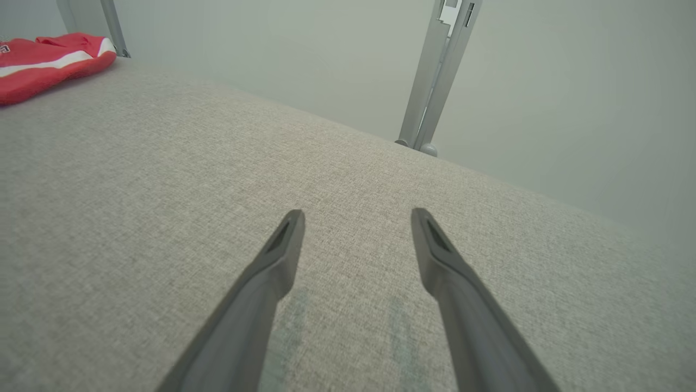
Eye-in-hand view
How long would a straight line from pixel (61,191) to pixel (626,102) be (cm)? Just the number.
68.0

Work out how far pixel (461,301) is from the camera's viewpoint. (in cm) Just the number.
6.9

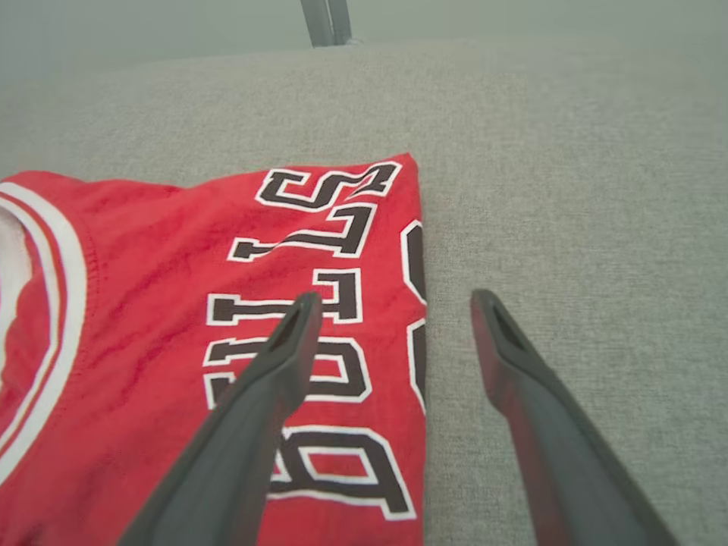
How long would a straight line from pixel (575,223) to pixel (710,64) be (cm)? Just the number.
22.7

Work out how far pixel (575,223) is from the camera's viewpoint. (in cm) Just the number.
19.1

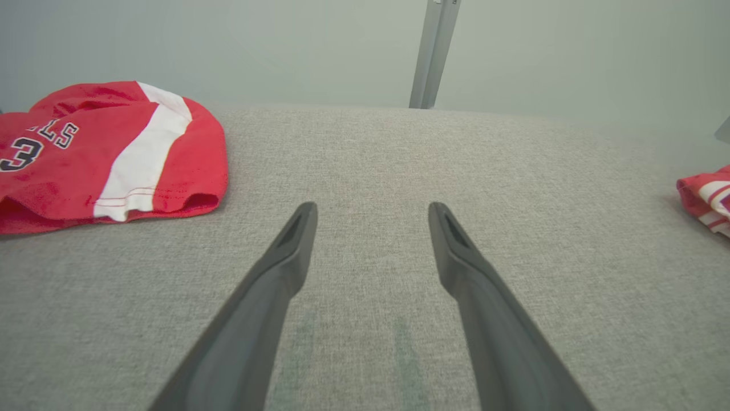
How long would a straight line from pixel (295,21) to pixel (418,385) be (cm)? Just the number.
62.5

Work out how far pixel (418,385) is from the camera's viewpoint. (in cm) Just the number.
12.5

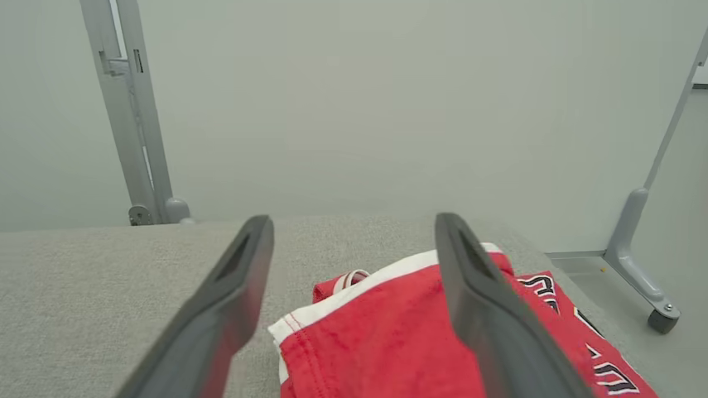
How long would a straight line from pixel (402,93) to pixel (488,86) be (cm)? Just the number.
15.4

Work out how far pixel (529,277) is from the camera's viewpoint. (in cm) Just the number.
35.2

